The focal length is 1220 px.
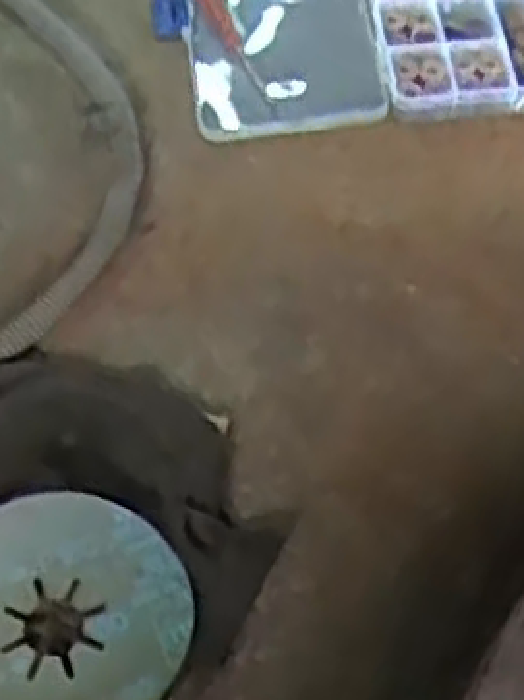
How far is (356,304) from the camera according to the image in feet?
1.936

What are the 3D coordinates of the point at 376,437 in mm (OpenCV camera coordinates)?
(52, 40, 552)

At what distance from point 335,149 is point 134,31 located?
5.30 inches

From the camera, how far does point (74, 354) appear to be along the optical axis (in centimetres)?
57.9

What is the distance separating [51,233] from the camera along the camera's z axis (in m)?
0.605

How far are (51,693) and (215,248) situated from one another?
0.231 m

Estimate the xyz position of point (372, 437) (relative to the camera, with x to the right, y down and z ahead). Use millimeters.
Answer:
(50, 40, 552)

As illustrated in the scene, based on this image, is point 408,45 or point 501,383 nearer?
point 501,383

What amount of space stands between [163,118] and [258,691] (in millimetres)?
307

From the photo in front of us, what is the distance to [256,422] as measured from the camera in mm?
557

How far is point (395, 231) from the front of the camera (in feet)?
2.009

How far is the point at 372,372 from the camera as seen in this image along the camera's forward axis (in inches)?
22.54

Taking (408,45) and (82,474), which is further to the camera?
(408,45)

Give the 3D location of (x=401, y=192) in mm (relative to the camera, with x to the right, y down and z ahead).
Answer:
(70, -79, 617)

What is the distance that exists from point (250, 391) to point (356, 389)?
0.049m

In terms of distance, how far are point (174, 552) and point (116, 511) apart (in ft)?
0.097

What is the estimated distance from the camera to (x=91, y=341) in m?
0.581

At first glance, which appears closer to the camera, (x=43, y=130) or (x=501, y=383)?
(x=501, y=383)

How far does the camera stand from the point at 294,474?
0.543 meters

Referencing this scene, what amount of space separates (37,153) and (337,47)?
166 millimetres

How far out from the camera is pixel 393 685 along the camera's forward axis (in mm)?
499
